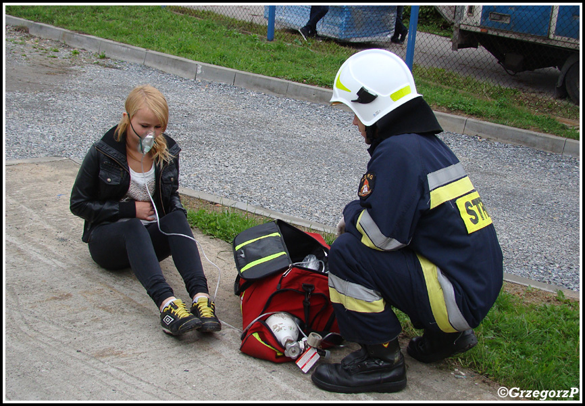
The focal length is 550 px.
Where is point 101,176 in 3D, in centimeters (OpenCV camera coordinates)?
(-104, -14, 300)

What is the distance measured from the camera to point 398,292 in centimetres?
241

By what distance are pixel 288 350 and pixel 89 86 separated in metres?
6.01

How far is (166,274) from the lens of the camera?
342 cm

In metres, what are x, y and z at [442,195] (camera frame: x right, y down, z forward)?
(0.63, -0.03, 2.31)

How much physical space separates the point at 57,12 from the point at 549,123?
881 cm

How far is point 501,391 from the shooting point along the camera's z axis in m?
2.63

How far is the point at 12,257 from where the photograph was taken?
10.9 ft

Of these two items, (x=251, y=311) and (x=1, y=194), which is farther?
(x=1, y=194)

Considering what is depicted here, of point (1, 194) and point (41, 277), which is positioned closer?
point (41, 277)

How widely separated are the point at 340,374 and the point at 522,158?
4869 millimetres

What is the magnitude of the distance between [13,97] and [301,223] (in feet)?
14.5

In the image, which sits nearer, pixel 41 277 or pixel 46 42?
pixel 41 277

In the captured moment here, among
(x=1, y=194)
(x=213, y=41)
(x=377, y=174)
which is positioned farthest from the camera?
(x=213, y=41)

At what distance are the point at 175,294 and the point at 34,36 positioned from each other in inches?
325

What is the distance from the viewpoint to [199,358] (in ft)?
8.62

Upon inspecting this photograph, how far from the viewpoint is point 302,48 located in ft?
31.4

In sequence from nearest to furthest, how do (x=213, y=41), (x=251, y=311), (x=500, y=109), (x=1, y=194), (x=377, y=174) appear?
(x=377, y=174), (x=251, y=311), (x=1, y=194), (x=500, y=109), (x=213, y=41)

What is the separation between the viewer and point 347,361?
2547 millimetres

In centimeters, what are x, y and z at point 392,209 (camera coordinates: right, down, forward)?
(41, 3, 225)

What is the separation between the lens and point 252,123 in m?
6.77

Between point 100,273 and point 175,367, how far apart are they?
1034 millimetres

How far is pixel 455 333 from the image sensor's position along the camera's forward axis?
2.67 meters
